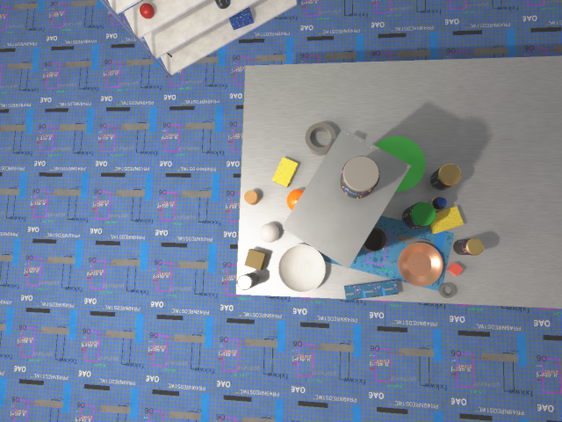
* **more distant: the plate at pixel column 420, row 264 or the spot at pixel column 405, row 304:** spot at pixel column 405, row 304
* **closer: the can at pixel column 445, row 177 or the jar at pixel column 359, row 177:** jar
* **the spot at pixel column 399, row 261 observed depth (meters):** 1.32
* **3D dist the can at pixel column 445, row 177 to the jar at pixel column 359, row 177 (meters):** 0.59
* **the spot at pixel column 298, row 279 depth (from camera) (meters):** 1.37
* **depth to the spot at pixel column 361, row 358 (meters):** 1.89
